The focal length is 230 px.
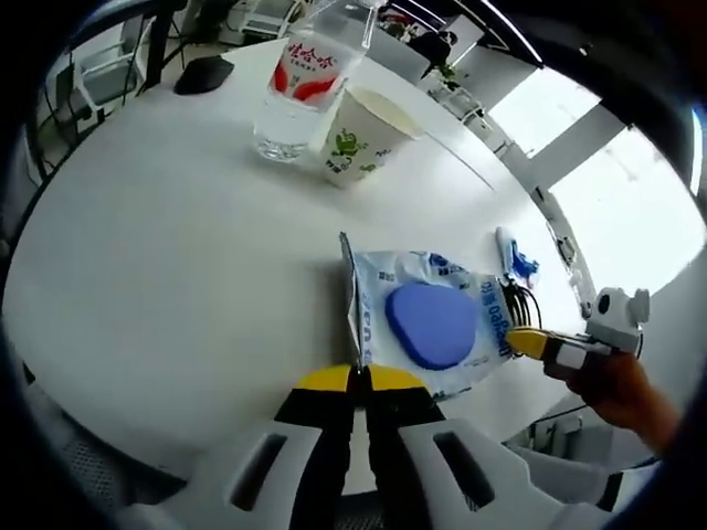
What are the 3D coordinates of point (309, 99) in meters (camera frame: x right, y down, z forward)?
(-0.035, -0.114, 0.131)

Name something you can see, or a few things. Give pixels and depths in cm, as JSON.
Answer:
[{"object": "blue oval lid", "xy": [429, 322], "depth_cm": 16.8}, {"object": "white round table", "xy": [177, 243], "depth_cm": 11.2}]

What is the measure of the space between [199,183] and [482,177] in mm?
626

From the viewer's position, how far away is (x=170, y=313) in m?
0.095

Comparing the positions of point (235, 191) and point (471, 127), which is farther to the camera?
point (471, 127)

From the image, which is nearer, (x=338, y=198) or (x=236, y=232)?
(x=236, y=232)

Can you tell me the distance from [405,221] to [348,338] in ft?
0.465

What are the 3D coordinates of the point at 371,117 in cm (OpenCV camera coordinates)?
(0.8, -10.3, 14.2)

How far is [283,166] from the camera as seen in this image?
18.4 centimetres

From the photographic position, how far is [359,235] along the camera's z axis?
0.194 metres

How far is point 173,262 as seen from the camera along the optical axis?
106 mm

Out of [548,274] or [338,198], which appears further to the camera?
[548,274]

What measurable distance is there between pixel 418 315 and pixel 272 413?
4.71 inches

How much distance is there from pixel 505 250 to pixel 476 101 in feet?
11.366

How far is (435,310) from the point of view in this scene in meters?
0.177

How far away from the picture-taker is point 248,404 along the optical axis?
0.320ft

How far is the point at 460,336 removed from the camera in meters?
0.178

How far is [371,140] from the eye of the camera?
6.28 inches
